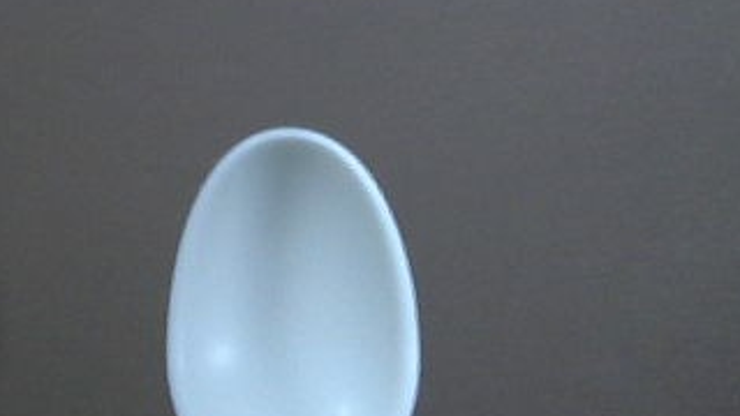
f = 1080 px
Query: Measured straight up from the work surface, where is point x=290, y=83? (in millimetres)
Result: Its height is 0 mm.
